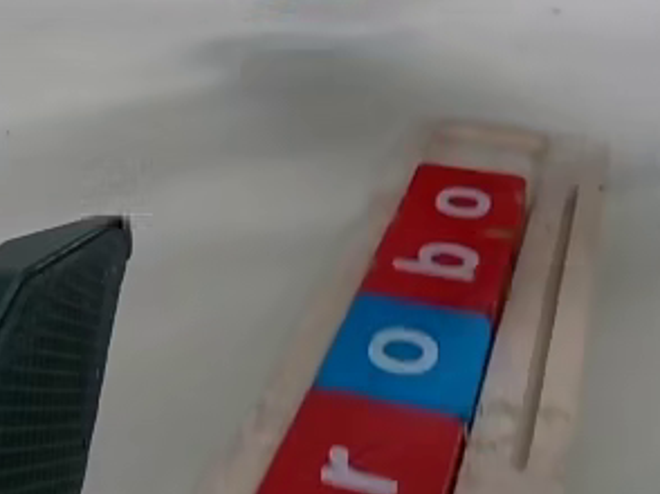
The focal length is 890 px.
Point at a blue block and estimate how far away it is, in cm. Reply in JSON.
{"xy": [400, 351], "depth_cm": 17.6}
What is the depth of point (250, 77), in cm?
30.7
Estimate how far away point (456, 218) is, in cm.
21.7
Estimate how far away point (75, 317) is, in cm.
8.3
